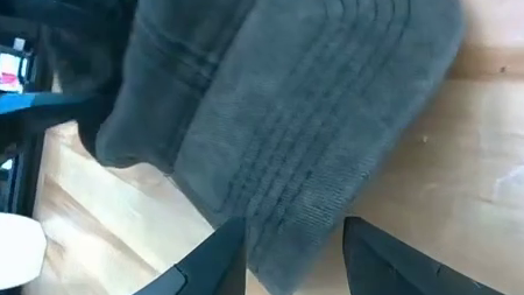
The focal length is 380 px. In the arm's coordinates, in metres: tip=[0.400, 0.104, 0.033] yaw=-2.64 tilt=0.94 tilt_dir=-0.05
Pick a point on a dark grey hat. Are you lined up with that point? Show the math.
Dark grey hat: pixel (289, 57)
Spot straight below the gripper: (337, 237)
Gap right in the image ≈ -0.014 m
Gap up in the image ≈ 0.060 m
Image right, in the arm's axes = (cos(yaw), sin(yaw)) = (cos(-2.64), sin(-2.64)) = (-0.877, -0.481)
Image up, in the arm's axes = (-sin(yaw), cos(yaw)) = (0.481, -0.877)
Move = gap right × image right + gap up × image up = -0.014 × (-0.877, -0.481) + 0.060 × (0.481, -0.877) = (0.041, -0.046) m
Goal = tip + move = (0.400, 0.104) + (0.041, -0.046) = (0.441, 0.058) m
Length of the move = √(0.041² + (-0.046)²) = 0.062 m
Lined up (within 0.02 m)? 0.062 ≥ 0.02, so no
